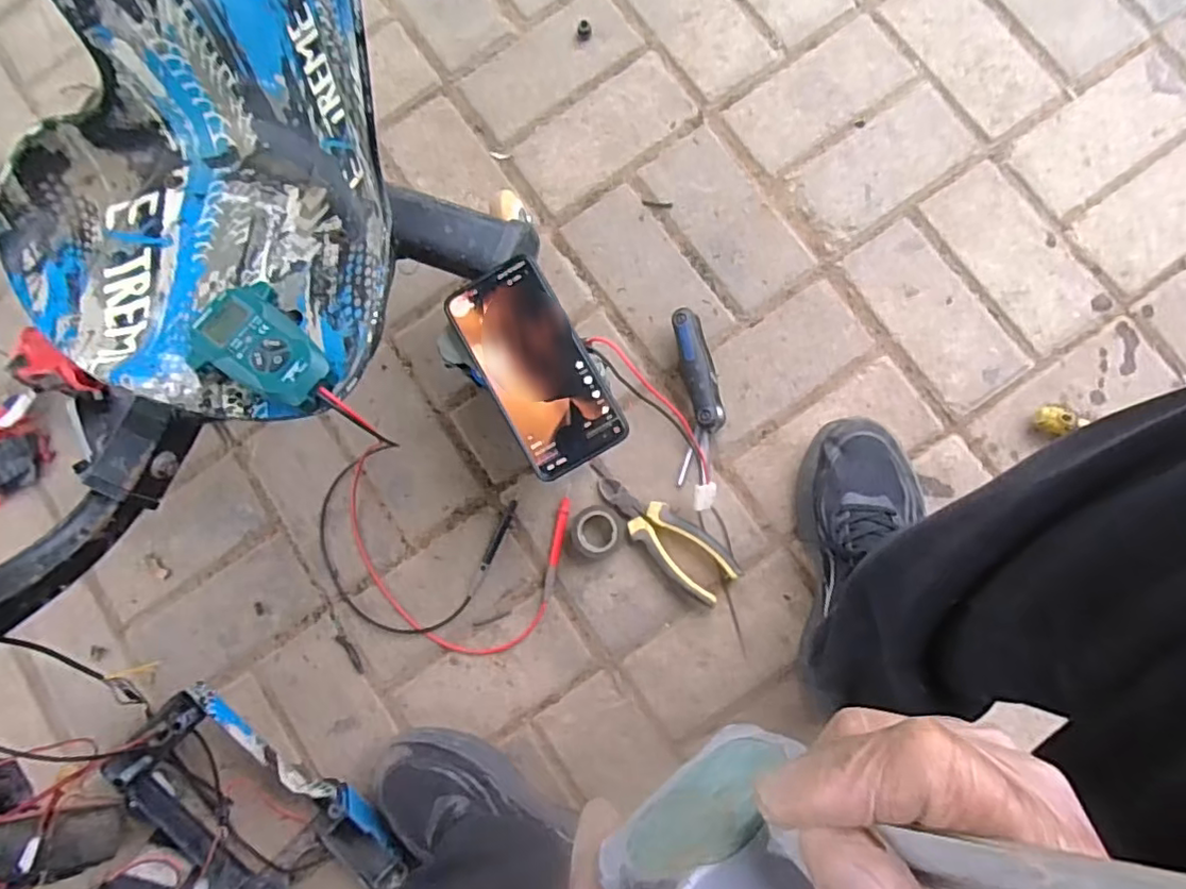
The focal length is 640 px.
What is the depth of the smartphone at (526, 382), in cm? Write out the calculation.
Edge pixels: (481, 277), (587, 462)
Physical span parallel to the image plane ≈ 16.5 cm
Span in the image = √((587 − 481)² + (462 − 277)²) = 213 px
Depth = focal length × physical span / span in the image = 640 × 16.5 / 213 = 49.6 cm
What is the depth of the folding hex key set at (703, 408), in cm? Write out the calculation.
Edge pixels: (678, 308), (684, 484)
Physical span parallel to the image plane ≈ 17.0 cm
Span in the image = √((684 − 678)² + (484 − 308)²) = 176 px
Depth = focal length × physical span / span in the image = 640 × 17.0 / 176 = 61.8 cm
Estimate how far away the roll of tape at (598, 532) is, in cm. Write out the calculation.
Edge pixels: (595, 504), (595, 560)
Physical span parallel to the image plane ≈ 5.3 cm
Span in the image = 560 − 504 = 56 px
Depth = focal length × physical span / span in the image = 640 × 5.3 / 56 = 60.6 cm
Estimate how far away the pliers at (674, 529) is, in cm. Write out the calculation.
Edge pixels: (599, 477), (730, 582)
Physical span parallel to the image plane ≈ 16.1 cm
Span in the image = √((730 − 599)² + (582 − 477)²) = 168 px
Depth = focal length × physical span / span in the image = 640 × 16.1 / 168 = 61.3 cm
